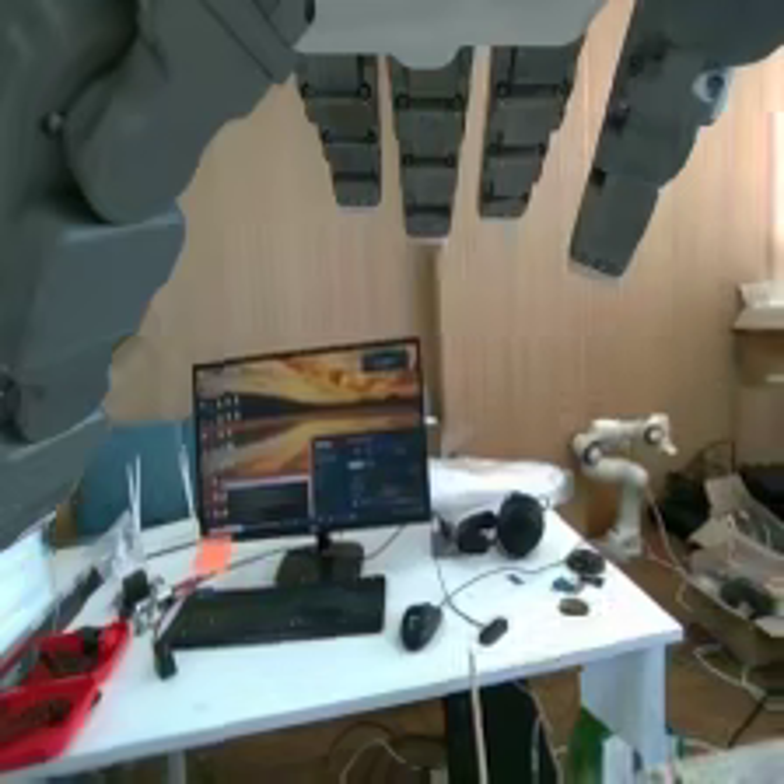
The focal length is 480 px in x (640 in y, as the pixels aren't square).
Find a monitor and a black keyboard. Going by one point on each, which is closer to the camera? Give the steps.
Monitor: pixel (313, 411), depth ≈ 110.3 cm
Black keyboard: pixel (281, 610), depth ≈ 96.0 cm
Comparison: 96.0 < 110.3
Closer: black keyboard
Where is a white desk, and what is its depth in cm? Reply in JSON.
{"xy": [334, 670], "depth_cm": 81.4}
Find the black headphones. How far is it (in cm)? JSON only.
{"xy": [519, 523], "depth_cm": 108.3}
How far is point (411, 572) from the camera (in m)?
1.075
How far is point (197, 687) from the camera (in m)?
0.806
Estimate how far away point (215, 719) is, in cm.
73.8
